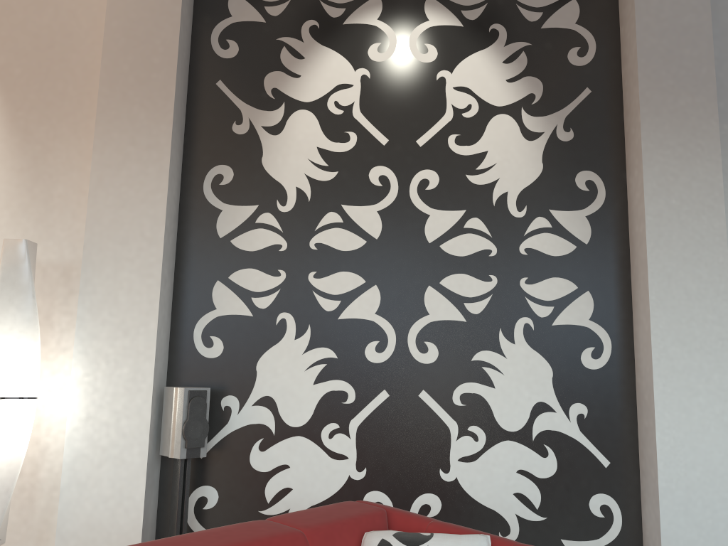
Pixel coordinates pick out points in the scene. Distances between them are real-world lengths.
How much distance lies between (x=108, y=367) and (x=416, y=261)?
5.32ft

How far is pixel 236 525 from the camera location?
1.90m

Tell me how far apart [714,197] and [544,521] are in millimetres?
1827

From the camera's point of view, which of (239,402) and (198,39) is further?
(198,39)

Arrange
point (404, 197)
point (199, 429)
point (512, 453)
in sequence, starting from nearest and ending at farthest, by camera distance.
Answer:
1. point (199, 429)
2. point (512, 453)
3. point (404, 197)

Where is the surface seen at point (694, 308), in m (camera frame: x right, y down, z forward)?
(1.61, 0.17, 3.08)

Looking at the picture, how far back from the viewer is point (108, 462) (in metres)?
2.98

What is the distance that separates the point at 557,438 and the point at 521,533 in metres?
0.50

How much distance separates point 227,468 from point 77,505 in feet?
2.29

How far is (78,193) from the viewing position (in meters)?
3.39

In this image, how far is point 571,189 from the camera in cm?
338

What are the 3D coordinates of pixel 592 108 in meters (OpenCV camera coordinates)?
(1.25, -0.90, 3.45)

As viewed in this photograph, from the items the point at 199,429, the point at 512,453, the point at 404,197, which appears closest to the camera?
the point at 199,429

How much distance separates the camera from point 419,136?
11.3 feet

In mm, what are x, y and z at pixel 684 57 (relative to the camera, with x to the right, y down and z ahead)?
(1672, -1120, 3284)

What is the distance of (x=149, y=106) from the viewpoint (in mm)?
3260

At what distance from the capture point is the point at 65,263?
131 inches

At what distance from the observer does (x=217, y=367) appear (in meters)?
3.24

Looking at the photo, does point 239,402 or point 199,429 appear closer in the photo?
point 199,429

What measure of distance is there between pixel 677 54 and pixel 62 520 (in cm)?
382

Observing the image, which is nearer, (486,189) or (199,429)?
(199,429)

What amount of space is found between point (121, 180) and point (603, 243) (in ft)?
8.27

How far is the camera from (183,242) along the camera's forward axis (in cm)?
335
